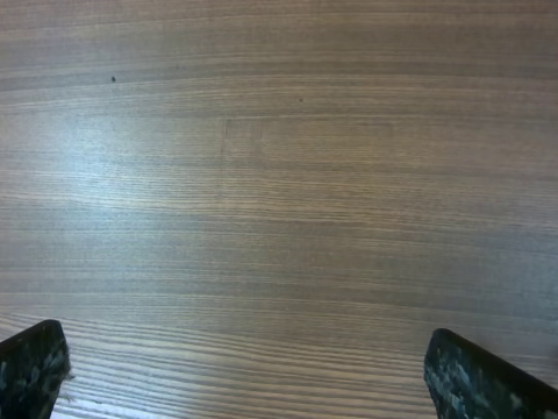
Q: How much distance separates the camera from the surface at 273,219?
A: approx. 38.9 cm
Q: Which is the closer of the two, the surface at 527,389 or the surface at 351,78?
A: the surface at 527,389
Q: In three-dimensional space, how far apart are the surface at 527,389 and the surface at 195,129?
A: approx. 37.1 cm
